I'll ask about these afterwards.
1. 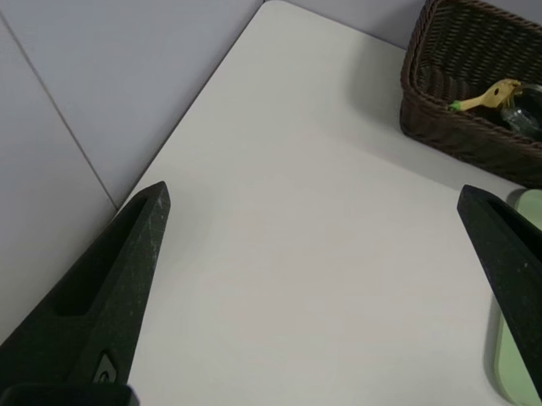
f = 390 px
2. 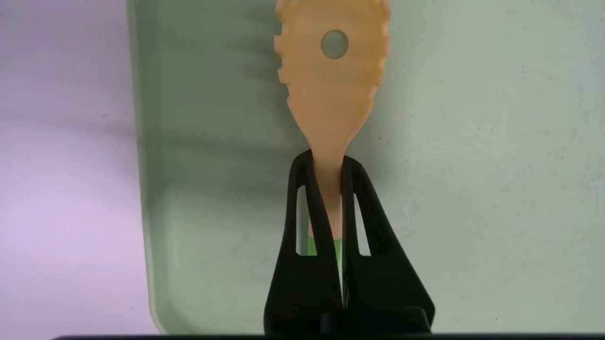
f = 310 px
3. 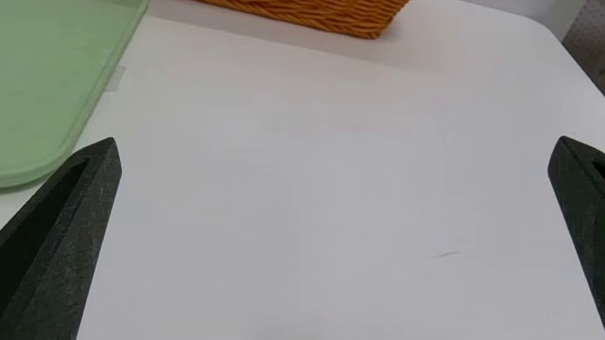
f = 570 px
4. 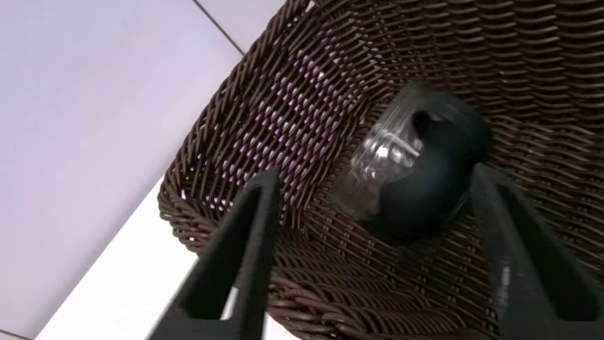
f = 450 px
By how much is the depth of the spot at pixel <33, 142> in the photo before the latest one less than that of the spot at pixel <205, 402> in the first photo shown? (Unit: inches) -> 3.2 in
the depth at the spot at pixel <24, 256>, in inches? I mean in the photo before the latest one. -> 3.4 in
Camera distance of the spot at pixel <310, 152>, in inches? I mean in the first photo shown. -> 19.2 in
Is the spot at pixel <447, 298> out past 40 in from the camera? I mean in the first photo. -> no
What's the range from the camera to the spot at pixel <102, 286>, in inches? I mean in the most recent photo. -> 18.2 in
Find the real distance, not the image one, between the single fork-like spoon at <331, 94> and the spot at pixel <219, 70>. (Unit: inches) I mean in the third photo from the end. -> 1.8 in
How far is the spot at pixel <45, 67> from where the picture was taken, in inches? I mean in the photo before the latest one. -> 13.0 in
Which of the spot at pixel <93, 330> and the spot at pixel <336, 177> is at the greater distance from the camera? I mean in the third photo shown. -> the spot at pixel <336, 177>
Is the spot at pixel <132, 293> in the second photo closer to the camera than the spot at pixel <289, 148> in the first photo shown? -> yes
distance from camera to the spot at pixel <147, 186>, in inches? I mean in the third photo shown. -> 10.7 in
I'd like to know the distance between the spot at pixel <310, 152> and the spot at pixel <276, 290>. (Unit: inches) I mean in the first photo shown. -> 7.1 in
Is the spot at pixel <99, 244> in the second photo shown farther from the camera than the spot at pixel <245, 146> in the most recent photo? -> no
